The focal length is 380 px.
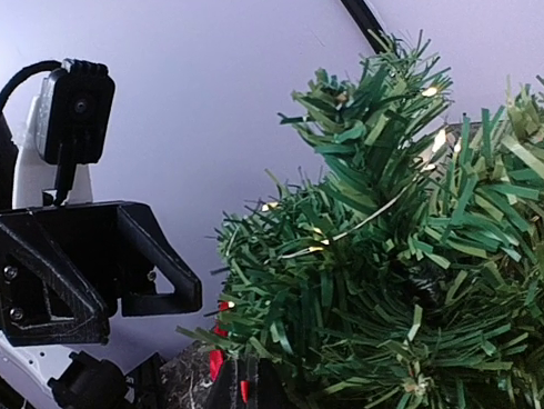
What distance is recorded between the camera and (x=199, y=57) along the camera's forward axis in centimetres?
61.2

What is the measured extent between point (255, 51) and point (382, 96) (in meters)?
0.59

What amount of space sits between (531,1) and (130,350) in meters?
0.87

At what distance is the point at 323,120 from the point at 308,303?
0.171ft

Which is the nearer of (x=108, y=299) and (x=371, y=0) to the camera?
(x=108, y=299)

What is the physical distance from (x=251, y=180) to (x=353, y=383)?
0.58m

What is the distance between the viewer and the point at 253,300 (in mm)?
112

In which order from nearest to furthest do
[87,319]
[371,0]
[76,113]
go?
[87,319] < [76,113] < [371,0]

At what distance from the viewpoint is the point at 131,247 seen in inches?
7.63

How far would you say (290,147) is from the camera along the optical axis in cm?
68.6

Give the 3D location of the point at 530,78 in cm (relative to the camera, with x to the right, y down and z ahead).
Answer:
(41.8, -19.2, 49.1)

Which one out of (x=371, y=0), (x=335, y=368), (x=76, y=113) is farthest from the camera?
(x=371, y=0)

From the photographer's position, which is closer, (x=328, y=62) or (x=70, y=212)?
(x=70, y=212)

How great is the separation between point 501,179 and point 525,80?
0.59 m

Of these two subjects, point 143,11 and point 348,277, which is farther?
point 143,11

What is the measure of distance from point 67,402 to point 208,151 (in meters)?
0.44

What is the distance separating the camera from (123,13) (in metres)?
0.56

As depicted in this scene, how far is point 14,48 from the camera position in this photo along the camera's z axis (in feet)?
1.62

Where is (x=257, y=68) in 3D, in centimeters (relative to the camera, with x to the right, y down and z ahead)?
(-2.5, -24.3, 65.1)

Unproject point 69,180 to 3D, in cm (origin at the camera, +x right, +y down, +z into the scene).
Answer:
(-10.9, -1.2, 18.5)

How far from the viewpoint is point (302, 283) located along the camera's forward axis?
0.362ft

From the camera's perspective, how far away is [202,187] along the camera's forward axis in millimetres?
637

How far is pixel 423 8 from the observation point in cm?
58.1
